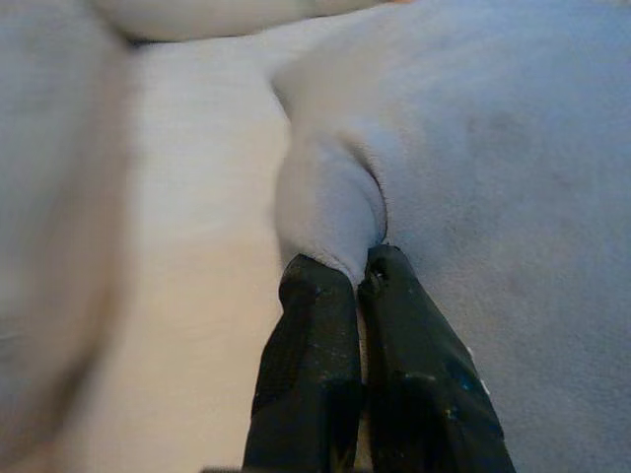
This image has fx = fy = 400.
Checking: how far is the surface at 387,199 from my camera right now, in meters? 0.101 m
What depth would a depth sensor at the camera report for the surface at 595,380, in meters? 0.082 m
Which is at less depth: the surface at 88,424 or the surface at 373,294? the surface at 373,294
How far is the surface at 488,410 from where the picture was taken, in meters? 0.060 m
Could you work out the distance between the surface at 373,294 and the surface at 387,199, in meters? 0.033 m
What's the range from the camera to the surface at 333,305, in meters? 0.071 m
